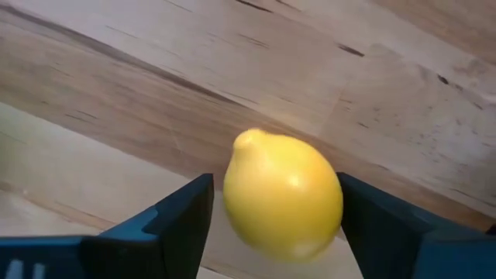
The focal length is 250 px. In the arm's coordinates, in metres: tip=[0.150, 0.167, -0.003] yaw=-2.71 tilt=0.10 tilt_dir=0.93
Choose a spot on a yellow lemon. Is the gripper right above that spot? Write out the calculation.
Yellow lemon: pixel (283, 202)
Where the gripper would land: (275, 182)
Offset right in the picture: about 0.002 m
Offset up in the picture: about 0.008 m, ignoring height (the point only appears below the landing spot because of the viewpoint)
Picture right, in the arm's axes = (cos(yaw), sin(yaw)) = (cos(-2.71), sin(-2.71)) = (-0.908, -0.418)
Picture up, in the arm's axes = (-sin(yaw), cos(yaw)) = (0.418, -0.908)
Move = offset right * picture right + offset up * picture up = 0.002 * (-0.908, -0.418) + 0.008 * (0.418, -0.908) = (0.002, -0.008) m
Goal = tip + move = (0.150, 0.167) + (0.002, -0.008) = (0.152, 0.159) m
Distance to move = sqrt(0.002^2 + (-0.008)^2) = 0.008 m
Lined up (within 0.02 m)? 0.008 < 0.02, so yes
